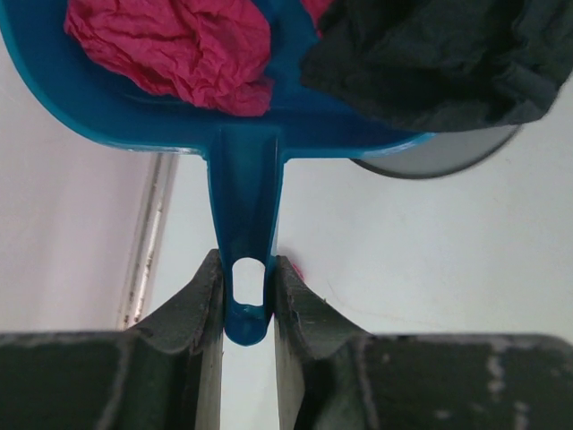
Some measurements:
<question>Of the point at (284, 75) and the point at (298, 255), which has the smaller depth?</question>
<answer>the point at (284, 75)</answer>
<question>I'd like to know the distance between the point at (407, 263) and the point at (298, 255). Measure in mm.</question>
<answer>122 mm</answer>
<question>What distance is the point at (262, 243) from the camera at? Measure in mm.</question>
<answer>110 mm</answer>
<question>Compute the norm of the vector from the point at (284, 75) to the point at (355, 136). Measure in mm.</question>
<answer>28 mm</answer>
